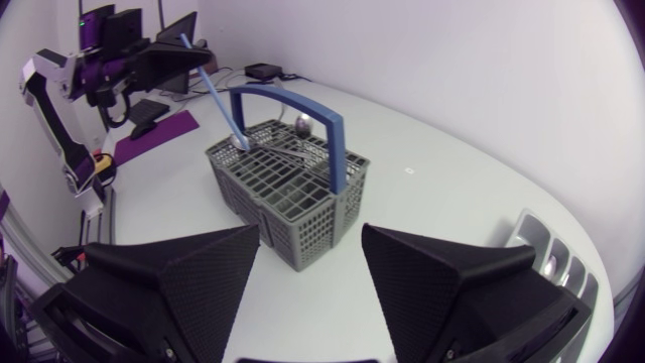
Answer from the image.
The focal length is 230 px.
1. How far does the camera sit from point (345,326)?
Seen from the camera, point (345,326) lies at a depth of 23.6 centimetres.
2. quick q: point (492,71) farther from cam than the basket at (292,176)?
Yep
3. Estimate the distance between the camera and point (419,180).
Along the camera's viewing axis, point (419,180) is 44.8 centimetres out.
